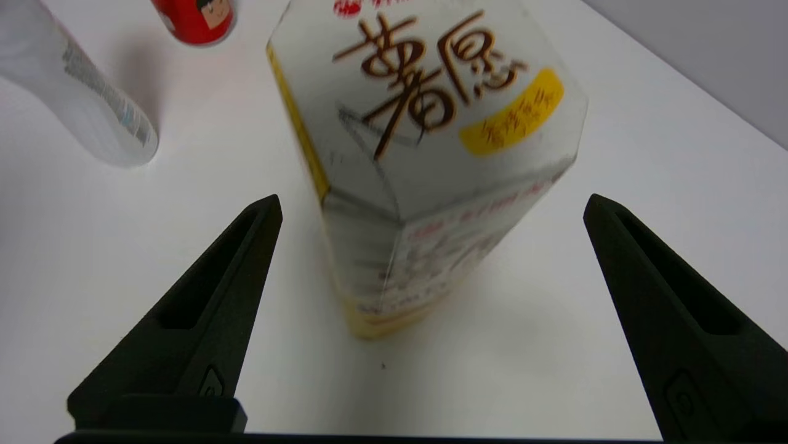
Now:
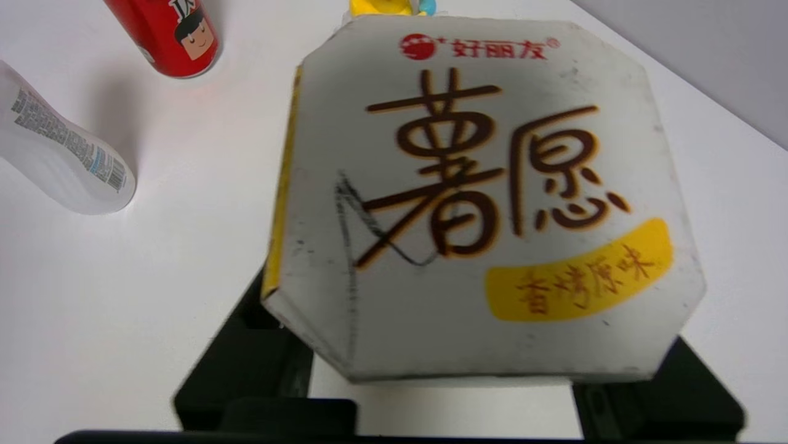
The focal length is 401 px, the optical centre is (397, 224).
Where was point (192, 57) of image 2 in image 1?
[210, 26]
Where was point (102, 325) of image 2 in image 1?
[131, 264]
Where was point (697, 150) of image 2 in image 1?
[674, 120]
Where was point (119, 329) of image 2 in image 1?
[146, 268]
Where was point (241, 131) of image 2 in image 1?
[255, 95]
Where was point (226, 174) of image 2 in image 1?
[241, 133]
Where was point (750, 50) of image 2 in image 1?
[723, 27]
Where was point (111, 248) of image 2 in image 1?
[137, 198]
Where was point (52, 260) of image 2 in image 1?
[83, 207]
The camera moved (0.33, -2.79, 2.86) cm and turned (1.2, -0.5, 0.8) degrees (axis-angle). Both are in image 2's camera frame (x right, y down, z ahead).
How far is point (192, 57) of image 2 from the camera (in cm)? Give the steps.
Same point in image 1: (210, 26)
Lens distortion: small
Corrected for the turn = (210, 26) rotated by (-1.2, 0.5, -0.8) degrees = (213, 40)
Shift in x = 213 - 192 = 21 px
Pixels from centre = 213 - 397 = -184 px
Depth = (focal length * move right - pixels from centre * move ahead) / shift = (401 * 0.33 - (-184) * 2.86) / 21 = (132.33 - (-526.24)) / 21 = 658.57 / 21 = 31.4 cm
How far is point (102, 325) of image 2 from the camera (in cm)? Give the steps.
Same point in image 1: (131, 264)
Lens distortion: small
Corrected for the turn = (131, 264) rotated by (-1.2, 0.5, -0.8) degrees = (136, 276)
Shift in y = 276 - 325 = -49 px
Pixels from centre = 276 - 224 = 52 px
Depth = (focal length * move down - pixels from centre * move ahead) / shift = (401 * (-2.79) - 52 * 2.86) / (-49) = (-1118.79 - 148.72) / (-49) = -1267.51 / (-49) = 25.9 cm
